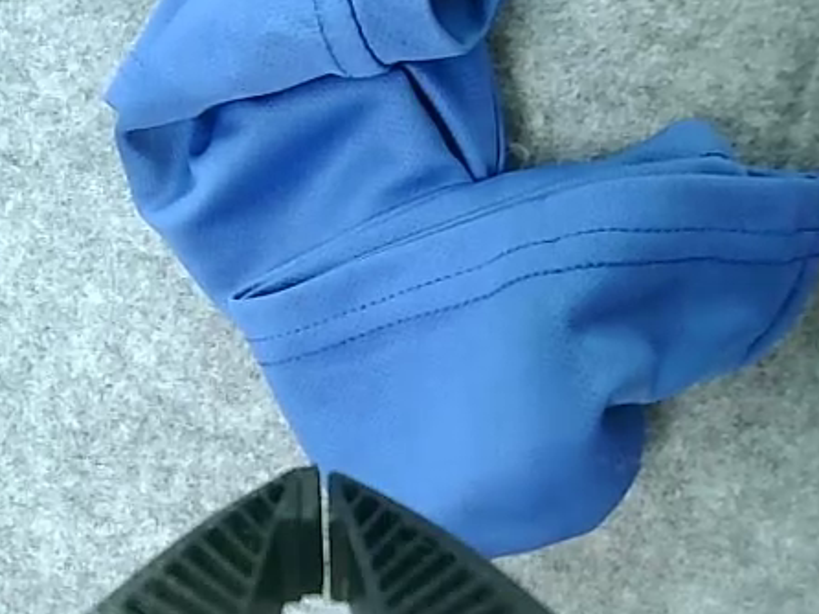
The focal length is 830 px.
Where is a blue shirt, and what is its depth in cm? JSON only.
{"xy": [480, 315], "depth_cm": 18.3}
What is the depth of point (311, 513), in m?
0.12
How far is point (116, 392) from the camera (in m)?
0.26
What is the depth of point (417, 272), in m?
0.19
